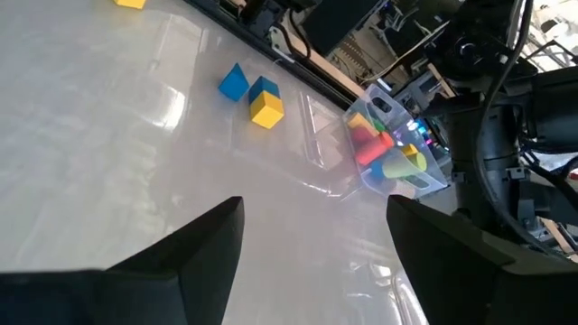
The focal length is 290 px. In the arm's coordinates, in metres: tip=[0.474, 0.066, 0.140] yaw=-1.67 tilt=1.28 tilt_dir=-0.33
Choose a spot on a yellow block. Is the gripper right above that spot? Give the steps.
Yellow block: pixel (267, 113)
Spot straight below the gripper: (165, 322)
Offset right in the picture ≈ 0.038 m
Offset up in the picture ≈ 0.240 m
Picture right, in the arm's axes = (cos(yaw), sin(yaw)) = (cos(-1.67), sin(-1.67)) = (-0.099, -0.995)
Picture up, in the arm's axes = (-sin(yaw), cos(yaw)) = (0.995, -0.099)
Move = offset right · picture right + offset up · picture up = 0.038 · (-0.099, -0.995) + 0.240 · (0.995, -0.099) = (0.235, -0.062) m
Target = tip + move = (0.474, 0.066) + (0.235, -0.062) = (0.709, 0.004) m
Distance to move = √(0.235² + (-0.062)²) = 0.243 m
Lined up (within 0.02 m)? 0.243 ≥ 0.02, so no
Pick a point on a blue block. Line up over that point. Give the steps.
Blue block: pixel (233, 87)
Spot straight below the gripper: (165, 322)
Offset right in the picture ≈ -0.011 m (measured parallel to the ground, though from here the point appears right of the landing spot)
Offset up in the picture ≈ 0.257 m
Picture right, in the arm's axes = (cos(yaw), sin(yaw)) = (cos(-1.67), sin(-1.67)) = (-0.099, -0.995)
Picture up, in the arm's axes = (-sin(yaw), cos(yaw)) = (0.995, -0.099)
Move = offset right · picture right + offset up · picture up = -0.011 · (-0.099, -0.995) + 0.257 · (0.995, -0.099) = (0.257, -0.014) m
Target = tip + move = (0.474, 0.066) + (0.257, -0.014) = (0.731, 0.052) m
Distance to move = √(0.257² + (-0.014)²) = 0.257 m
Lined up to begin with (within 0.02 m)? 0.257 ≥ 0.02, so no
